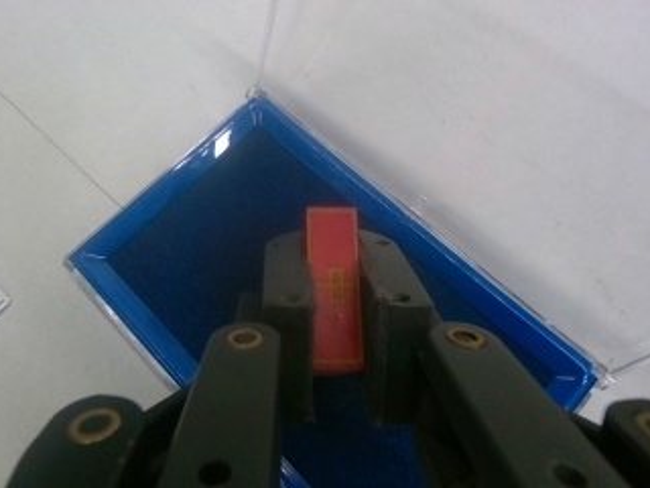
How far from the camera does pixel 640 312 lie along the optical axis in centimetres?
14.7

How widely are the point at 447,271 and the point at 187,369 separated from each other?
0.259 feet

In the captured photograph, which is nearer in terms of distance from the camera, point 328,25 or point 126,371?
point 126,371

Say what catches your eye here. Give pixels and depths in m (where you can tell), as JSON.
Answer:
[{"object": "clear lid", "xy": [508, 133]}, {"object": "small red card", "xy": [334, 287]}, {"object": "shallow blue tray", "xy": [163, 275], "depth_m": 0.129}]

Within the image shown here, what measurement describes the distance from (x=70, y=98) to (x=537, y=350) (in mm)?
186

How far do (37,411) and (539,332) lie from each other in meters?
0.15

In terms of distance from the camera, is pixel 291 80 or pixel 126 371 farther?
pixel 291 80

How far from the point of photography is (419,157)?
16.3cm

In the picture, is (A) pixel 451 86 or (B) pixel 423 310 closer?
(B) pixel 423 310

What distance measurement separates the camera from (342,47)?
0.18 meters

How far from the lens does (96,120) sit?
0.16 meters

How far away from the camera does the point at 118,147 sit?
160mm

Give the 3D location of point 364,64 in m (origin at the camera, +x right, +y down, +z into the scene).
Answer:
(0.015, -0.071, 0.177)

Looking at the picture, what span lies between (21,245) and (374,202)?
0.12m

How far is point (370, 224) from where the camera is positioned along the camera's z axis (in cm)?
13.8

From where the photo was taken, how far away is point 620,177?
0.16m

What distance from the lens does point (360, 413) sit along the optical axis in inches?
4.66

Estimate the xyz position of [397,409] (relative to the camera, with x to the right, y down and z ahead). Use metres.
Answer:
(0.012, 0.029, 0.079)
